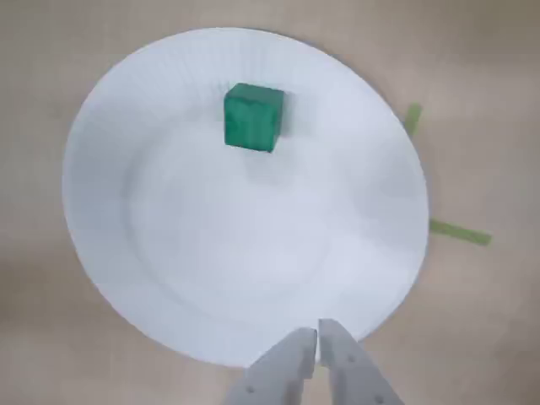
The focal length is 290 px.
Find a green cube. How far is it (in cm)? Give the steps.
Location: (252, 116)
Edge pixels: (247, 148), (256, 85)
Apparent size = √((256 - 247)² + (148 - 85)²) = 64 px
Actual size ≈ 2.5 cm
Depth = focal length · actual size / apparent size = 290 · 2.5 / 64 = 11.3 cm
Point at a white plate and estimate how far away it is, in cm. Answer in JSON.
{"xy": [169, 252], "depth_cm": 17.2}
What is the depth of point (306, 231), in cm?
15.5
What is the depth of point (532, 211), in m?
0.13
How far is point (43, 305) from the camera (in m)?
0.21
